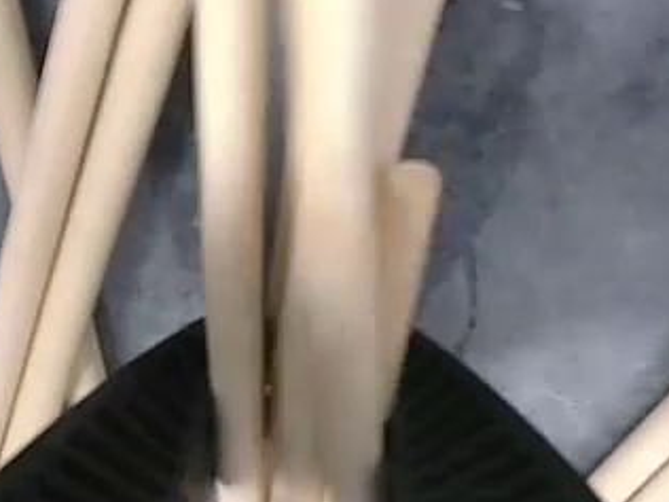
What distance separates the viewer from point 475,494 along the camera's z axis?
9.5cm

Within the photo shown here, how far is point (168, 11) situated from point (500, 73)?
0.035 m

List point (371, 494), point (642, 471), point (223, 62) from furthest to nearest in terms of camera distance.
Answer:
1. point (642, 471)
2. point (371, 494)
3. point (223, 62)

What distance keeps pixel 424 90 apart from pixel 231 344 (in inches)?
1.36

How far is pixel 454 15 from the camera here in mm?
95

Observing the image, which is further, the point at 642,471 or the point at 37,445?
the point at 642,471

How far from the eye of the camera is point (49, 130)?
0.098 metres

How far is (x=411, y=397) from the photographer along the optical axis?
0.353 ft

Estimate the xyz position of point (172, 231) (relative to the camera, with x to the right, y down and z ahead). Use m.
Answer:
(-0.019, -0.002, 0.114)

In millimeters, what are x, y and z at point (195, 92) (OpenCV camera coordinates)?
(-15, -17, 102)

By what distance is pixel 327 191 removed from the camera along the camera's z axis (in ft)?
0.275

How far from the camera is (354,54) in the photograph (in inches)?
3.01

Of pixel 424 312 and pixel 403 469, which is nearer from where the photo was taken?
pixel 403 469

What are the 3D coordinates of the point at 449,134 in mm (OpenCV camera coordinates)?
(13, -13, 104)

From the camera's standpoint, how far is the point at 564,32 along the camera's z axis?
9.6 cm

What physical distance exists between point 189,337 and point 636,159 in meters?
0.056

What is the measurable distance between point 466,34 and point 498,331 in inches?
1.67

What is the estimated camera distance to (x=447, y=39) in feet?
0.318

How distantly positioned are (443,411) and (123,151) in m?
0.044

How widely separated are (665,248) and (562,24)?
0.033 meters

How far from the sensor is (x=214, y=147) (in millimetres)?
91

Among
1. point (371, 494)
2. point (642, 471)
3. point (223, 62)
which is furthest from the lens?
point (642, 471)
